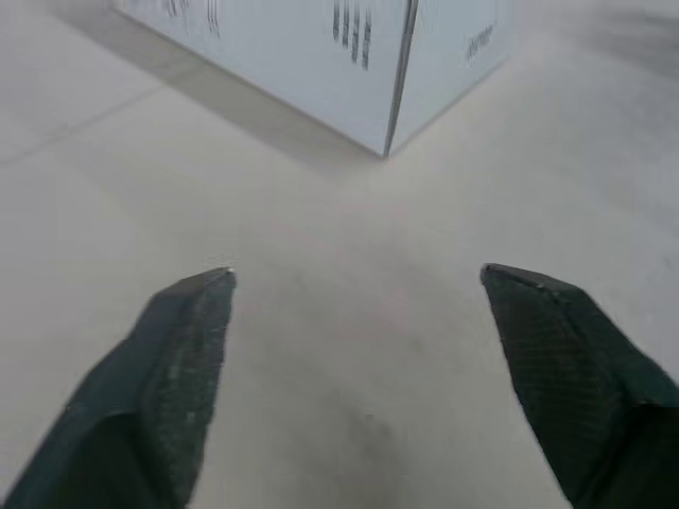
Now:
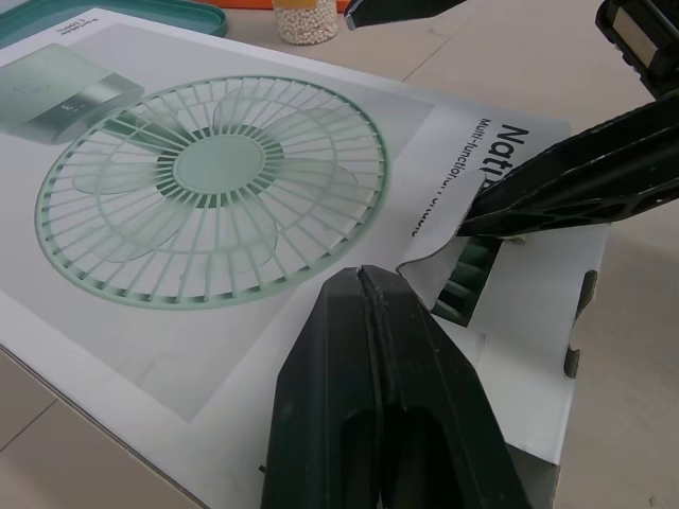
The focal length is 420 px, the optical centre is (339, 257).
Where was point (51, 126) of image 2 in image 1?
out of view
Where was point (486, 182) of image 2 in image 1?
out of view
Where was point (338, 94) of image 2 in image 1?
out of view
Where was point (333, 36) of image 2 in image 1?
out of view
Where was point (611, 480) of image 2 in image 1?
[526, 144]
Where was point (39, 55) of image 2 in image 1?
out of view
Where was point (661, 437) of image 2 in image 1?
[565, 134]
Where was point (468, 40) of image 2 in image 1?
out of view
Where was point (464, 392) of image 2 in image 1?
on the gripper
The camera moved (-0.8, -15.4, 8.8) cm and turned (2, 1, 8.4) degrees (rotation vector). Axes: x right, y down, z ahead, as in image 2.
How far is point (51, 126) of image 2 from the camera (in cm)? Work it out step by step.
Match in image 1: out of view, so can't triangulate
Depth by eye ~ 15.1 cm
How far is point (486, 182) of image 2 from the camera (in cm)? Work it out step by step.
Match in image 1: out of view, so can't triangulate
Depth by eye ~ 12.7 cm
